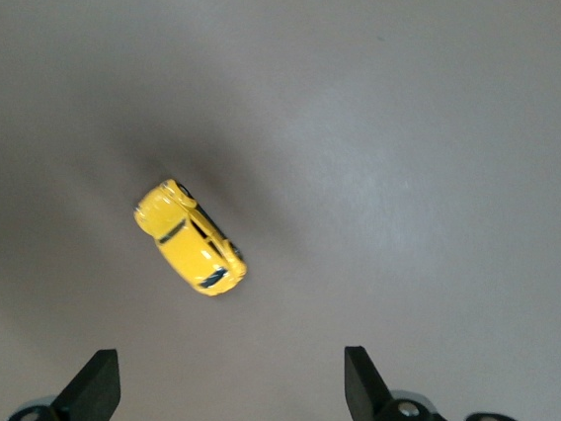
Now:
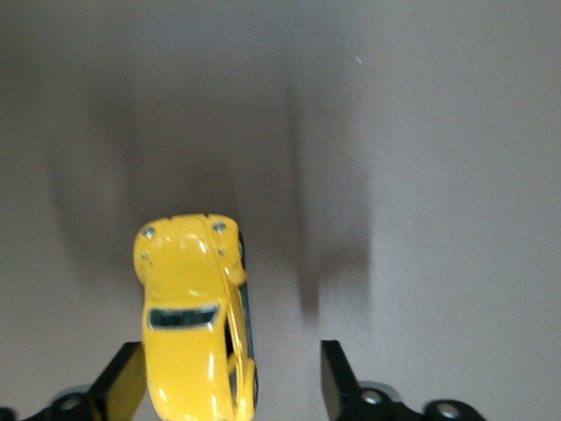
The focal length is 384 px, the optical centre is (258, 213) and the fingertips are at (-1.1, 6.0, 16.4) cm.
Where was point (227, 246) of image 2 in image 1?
[174, 190]
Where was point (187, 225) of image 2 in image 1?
[152, 195]
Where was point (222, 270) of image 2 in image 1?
[177, 201]
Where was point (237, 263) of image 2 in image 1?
[183, 195]
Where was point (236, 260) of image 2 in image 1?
[181, 194]
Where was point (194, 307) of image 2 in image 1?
[173, 226]
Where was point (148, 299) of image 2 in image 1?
[154, 235]
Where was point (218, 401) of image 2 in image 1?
[211, 256]
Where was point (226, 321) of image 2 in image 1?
[193, 222]
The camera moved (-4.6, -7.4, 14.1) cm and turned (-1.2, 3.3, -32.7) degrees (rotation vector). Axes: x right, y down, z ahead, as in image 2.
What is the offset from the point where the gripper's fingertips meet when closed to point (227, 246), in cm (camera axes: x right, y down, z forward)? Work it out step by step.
Match in image 1: (174, 190)
Lens distortion: small
Without the rotation = (174, 190) rotated by (1.2, -3.3, 32.7) degrees = (180, 133)
Shift in y = 133 - 246 = -113 px
Pixels from centre = 133 - 213 = -80 px
Depth = (focal length * move down - pixels from centre * move ahead) / shift = (384 * (-7.4) - (-80) * 14.1) / (-113) = (-2841.6 - (-1128)) / (-113) = -1713.6 / (-113) = 15.2 cm
Right of the camera = (x - centre x) * depth / focal length = (227 - 258) * 15.2 / 384 = -1.2 cm
Down from the camera = (y - centre y) * depth / focal length = (246 - 213) * 15.2 / 384 = 1.3 cm
From the fingertips = (right, down, depth) - fingertips = (-1.2, 1.3, 15.2) - (-1.1, 6.0, 16.4) = (-0.1, -4.7, -1.2) cm
Between the fingers? no
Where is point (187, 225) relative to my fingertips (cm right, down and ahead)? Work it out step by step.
Match in image 1: (152, 195)
Lens distortion: small
Without the rotation = (152, 195) rotated by (1.2, -3.3, 32.7) degrees = (158, 125)
Shift in y = 125 - 225 = -100 px
Pixels from centre = 125 - 213 = -88 px
Depth = (focal length * move down - pixels from centre * move ahead) / shift = (384 * (-7.4) - (-88) * 14.1) / (-100) = (-2841.6 - (-1240.8)) / (-100) = -1600.8 / (-100) = 16.0 cm
Right of the camera = (x - centre x) * depth / focal length = (187 - 258) * 16.0 / 384 = -3.0 cm
Down from the camera = (y - centre y) * depth / focal length = (225 - 213) * 16.0 / 384 = 0.5 cm
From the fingertips = (right, down, depth) - fingertips = (-3.0, 0.5, 16.0) - (-1.1, 6.0, 16.4) = (-1.9, -5.5, -0.4) cm
Between the fingers? no
